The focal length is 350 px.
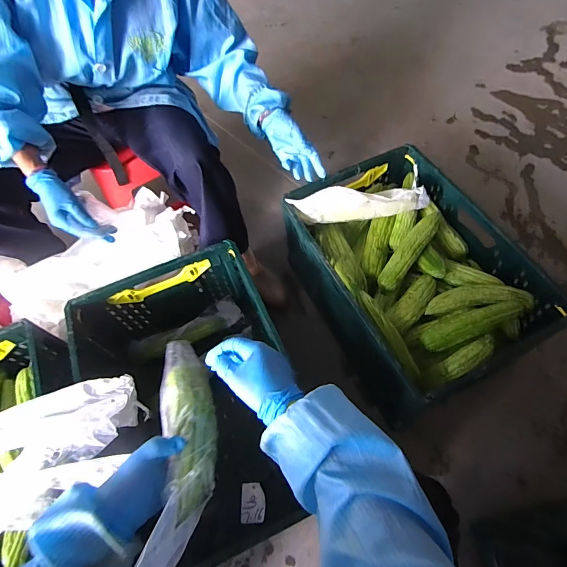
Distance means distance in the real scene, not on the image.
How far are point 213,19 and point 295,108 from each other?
81.0 centimetres

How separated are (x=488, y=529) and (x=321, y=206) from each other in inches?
31.59

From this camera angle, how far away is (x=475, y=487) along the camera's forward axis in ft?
2.400

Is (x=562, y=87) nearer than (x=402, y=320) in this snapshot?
No

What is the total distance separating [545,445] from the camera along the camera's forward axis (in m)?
0.806

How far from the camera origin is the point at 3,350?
814 millimetres

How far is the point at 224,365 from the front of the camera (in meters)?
0.413

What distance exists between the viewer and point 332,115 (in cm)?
157.7

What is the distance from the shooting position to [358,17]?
2.121 m

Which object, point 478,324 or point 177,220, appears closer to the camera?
point 478,324

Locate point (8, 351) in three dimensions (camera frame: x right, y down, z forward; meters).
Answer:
(-0.615, 0.158, 0.817)

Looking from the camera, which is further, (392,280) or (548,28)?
(548,28)

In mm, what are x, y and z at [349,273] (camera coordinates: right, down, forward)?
(156, -20, 816)

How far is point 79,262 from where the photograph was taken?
92.2 cm

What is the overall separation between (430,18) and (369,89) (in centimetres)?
81.9

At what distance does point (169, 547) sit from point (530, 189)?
59.27 inches

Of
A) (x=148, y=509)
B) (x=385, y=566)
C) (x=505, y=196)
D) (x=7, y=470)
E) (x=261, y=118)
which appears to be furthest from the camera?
(x=505, y=196)

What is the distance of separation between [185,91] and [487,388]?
3.506 feet

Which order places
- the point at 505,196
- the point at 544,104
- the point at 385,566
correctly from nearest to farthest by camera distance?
the point at 385,566, the point at 505,196, the point at 544,104

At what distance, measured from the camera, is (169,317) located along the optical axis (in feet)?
3.349

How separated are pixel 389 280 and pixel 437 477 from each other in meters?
0.486

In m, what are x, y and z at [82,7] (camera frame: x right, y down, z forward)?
(-0.351, -0.482, 0.692)

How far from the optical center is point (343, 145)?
149.7 cm
